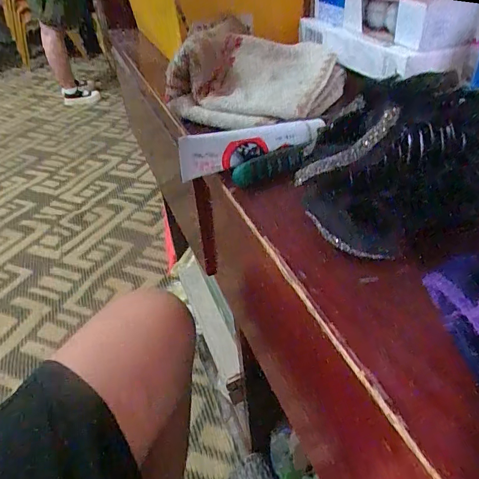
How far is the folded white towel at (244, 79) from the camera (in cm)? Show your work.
Opposite edges: (174, 53), (333, 104)
Real size ≈ 17.8 cm
Apparent size = √((333 − 174)² + (104 − 53)²) = 167 px
Focal length ≈ 400 px
Depth = focal length × real size / apparent size = 400 × 17.8 / 167 = 42.6 cm
